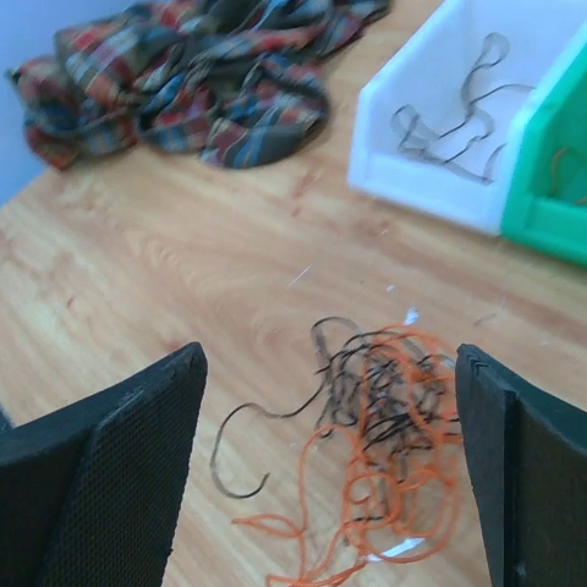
### Hooking the plaid cloth located at [186, 76] and towing it leftward across the picture would take it which way, away from the centre or toward the centre?
Away from the centre

### If the camera swivels sideways, in which direction, right or left, does the plaid cloth located at [186, 76] get centred before it is lost?
Left

